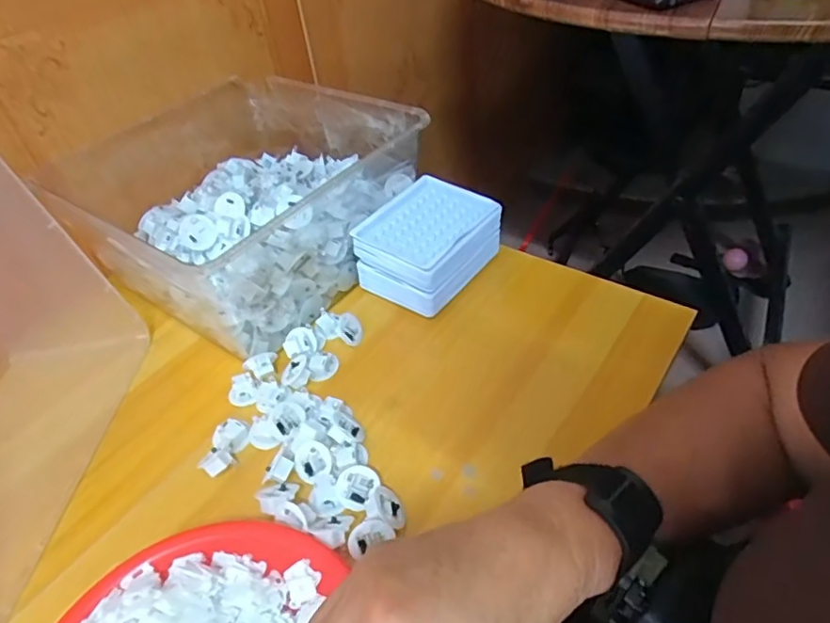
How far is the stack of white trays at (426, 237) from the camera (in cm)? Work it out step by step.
Edges: (372, 293), (473, 192)
Physical size: about 15.1 cm
Size in the image = sqrt((473 - 372)^2 + (293 - 192)^2) = 143 px
Focal length: about 560 px
Depth = focal length * physical size / size in the image = 560 * 15.1 / 143 = 59.1 cm
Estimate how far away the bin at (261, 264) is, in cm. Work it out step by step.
Edges: (29, 179), (413, 179)
Physical size: about 42.5 cm
Size in the image = 413 - 29 = 384 px
Depth = focal length * physical size / size in the image = 560 * 42.5 / 384 = 62.0 cm
